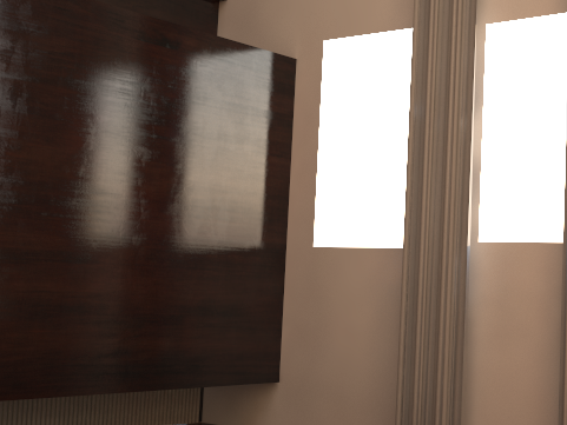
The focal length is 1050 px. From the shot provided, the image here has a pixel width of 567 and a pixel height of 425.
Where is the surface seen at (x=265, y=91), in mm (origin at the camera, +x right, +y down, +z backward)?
(-92, -654, -5665)

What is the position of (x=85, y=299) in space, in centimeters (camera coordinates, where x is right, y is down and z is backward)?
(-88, 39, -483)

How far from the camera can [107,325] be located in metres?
4.92

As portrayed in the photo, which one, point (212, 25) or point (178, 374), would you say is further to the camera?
point (212, 25)

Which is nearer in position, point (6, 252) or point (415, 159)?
point (6, 252)

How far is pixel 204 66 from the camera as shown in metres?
5.35

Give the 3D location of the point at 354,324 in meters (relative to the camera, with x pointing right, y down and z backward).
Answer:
(0.37, 0.58, -5.40)

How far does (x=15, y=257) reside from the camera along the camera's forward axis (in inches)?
180

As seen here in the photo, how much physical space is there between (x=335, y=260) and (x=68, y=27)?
1.79 m

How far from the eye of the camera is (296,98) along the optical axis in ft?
19.1

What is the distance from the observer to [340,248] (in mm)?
5509

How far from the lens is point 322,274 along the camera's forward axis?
5.58 m

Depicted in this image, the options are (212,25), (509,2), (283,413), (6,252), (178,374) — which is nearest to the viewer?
(6,252)

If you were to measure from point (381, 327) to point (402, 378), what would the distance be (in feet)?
1.03

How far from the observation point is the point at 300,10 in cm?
586

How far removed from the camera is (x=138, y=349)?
504cm

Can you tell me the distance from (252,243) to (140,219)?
750 millimetres

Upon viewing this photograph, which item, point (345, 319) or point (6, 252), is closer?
point (6, 252)

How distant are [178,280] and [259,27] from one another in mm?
1679

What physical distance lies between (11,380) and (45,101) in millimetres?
1199

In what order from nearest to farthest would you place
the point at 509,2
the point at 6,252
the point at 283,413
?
the point at 6,252
the point at 509,2
the point at 283,413

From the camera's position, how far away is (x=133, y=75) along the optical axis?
16.5ft

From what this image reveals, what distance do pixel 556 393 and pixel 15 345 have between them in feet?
7.68
